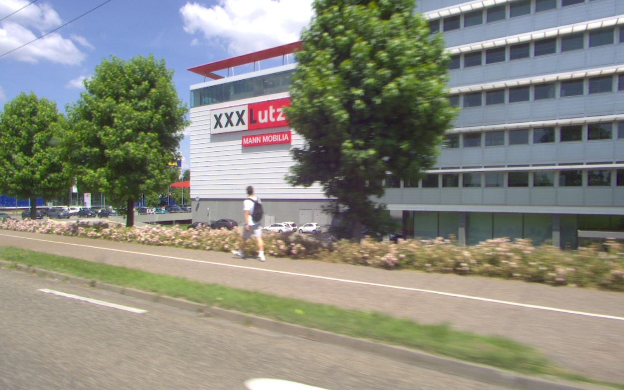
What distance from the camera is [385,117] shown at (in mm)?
8792

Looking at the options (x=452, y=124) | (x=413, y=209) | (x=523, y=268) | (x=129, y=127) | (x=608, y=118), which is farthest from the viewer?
(x=413, y=209)

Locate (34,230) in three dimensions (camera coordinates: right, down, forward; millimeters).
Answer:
(-14679, 1824, 20527)

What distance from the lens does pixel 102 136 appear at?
50.3 feet

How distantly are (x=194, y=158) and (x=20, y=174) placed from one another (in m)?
55.3

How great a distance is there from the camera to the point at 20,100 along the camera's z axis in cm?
2434

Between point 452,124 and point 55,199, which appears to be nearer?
point 452,124

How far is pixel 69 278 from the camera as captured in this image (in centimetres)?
776

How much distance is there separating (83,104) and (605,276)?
17.7 metres

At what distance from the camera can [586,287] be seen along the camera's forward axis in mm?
6511

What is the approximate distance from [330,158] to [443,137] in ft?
9.80

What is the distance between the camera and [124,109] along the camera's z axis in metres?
15.4

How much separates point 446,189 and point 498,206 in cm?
449

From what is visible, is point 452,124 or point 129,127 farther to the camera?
point 129,127

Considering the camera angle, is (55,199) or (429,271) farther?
(55,199)

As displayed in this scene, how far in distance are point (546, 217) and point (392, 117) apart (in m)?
30.9

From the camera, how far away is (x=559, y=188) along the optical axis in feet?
105

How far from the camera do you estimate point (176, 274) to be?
7.87 metres

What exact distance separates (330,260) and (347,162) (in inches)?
90.1

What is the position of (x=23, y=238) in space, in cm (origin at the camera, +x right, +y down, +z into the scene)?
(-1158, 170, 1555)

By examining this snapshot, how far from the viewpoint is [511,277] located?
7.22 metres

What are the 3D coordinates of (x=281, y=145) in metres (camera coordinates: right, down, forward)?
(-5.18, -7.91, 66.53)

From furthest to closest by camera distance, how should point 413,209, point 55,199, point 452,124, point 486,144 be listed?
point 413,209 → point 486,144 → point 55,199 → point 452,124
